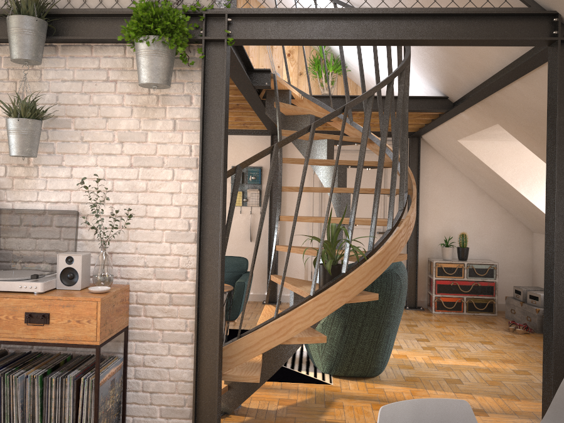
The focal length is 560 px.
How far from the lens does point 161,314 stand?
3196 mm

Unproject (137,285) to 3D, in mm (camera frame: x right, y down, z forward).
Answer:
(-831, 426, 3200)

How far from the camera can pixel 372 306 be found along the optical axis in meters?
4.48

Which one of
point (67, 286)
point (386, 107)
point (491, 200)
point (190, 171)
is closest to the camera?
point (67, 286)

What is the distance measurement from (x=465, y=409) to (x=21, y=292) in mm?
2190

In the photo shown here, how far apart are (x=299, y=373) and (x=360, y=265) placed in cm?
164

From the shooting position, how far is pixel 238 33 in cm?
309

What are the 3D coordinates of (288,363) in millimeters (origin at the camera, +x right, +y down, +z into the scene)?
(58, 1353, 5032)

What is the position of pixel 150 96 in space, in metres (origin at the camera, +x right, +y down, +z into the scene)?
(-0.76, -0.66, 3.17)

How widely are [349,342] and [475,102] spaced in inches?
91.8

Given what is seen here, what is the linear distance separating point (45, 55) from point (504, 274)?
21.6 feet

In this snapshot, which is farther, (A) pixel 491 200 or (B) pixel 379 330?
(A) pixel 491 200

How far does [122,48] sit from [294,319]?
6.13 feet

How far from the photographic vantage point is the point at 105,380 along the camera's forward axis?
114 inches

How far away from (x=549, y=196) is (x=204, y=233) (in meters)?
1.90

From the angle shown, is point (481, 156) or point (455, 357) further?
point (481, 156)

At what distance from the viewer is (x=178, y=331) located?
319 cm

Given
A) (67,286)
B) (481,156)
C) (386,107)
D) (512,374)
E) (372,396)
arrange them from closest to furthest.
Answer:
(67,286)
(386,107)
(372,396)
(512,374)
(481,156)

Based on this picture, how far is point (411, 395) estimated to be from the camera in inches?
170

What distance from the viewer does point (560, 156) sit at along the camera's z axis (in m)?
3.00

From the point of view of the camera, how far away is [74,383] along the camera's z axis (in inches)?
110

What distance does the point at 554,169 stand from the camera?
297 centimetres

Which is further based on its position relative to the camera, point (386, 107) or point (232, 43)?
point (386, 107)
